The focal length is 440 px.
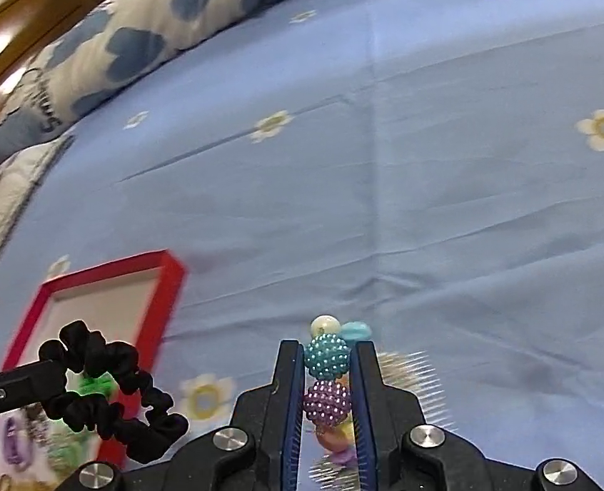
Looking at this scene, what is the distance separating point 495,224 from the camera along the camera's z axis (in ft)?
0.833

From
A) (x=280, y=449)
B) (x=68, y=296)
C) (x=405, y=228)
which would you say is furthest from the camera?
(x=68, y=296)

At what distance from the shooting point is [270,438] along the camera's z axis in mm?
78

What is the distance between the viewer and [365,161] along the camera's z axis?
34.7cm

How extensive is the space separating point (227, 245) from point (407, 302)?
6.75 inches

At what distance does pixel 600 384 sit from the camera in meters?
0.165

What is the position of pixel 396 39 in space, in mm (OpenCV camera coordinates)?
(107, -237, 460)

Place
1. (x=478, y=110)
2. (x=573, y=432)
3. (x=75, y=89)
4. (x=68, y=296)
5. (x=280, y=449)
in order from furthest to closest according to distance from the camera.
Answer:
(x=75, y=89)
(x=68, y=296)
(x=478, y=110)
(x=573, y=432)
(x=280, y=449)

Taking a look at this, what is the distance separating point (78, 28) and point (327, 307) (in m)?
1.036

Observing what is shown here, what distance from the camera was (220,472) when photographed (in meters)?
0.068

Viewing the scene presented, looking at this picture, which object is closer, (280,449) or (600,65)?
(280,449)

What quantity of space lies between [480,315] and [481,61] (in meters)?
0.265

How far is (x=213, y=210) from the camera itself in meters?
0.408

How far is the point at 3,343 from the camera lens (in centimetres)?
45.2

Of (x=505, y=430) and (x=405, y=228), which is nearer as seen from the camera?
(x=505, y=430)

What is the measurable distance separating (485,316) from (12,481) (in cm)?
40.4

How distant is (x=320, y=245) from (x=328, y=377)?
0.665 feet

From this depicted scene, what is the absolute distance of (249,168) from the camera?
42.4 centimetres

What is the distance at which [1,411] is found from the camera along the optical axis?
0.539 ft

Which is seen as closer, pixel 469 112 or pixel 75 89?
pixel 469 112

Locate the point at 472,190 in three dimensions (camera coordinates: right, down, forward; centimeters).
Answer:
(11.5, -3.7, 27.9)

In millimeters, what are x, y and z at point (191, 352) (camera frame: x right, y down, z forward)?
(-80, 77, 304)

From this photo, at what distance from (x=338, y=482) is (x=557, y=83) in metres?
0.335
